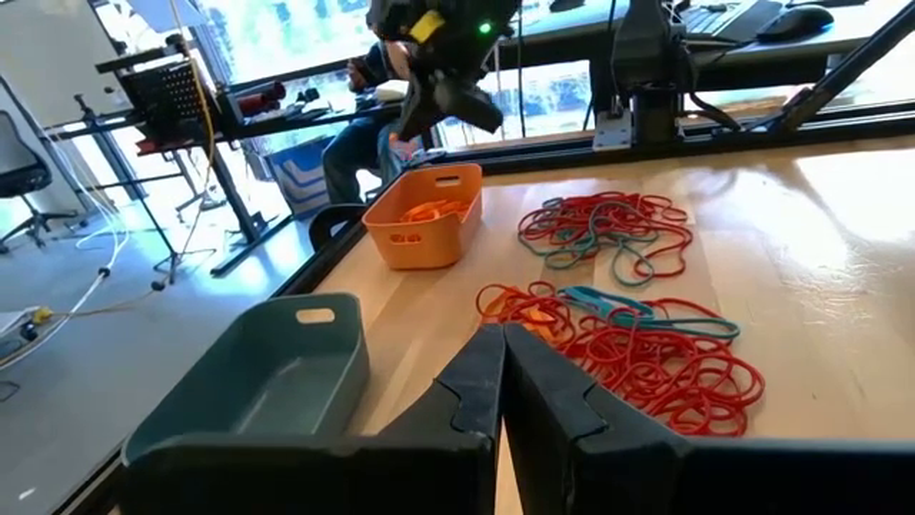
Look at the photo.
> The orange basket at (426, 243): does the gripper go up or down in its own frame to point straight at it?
Down
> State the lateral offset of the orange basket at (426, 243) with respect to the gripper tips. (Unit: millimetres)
46 mm left
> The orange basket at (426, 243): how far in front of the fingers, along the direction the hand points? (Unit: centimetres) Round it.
Roughly 34 cm
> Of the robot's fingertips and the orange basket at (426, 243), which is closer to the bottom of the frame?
The robot's fingertips
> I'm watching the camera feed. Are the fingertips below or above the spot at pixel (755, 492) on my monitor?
Above
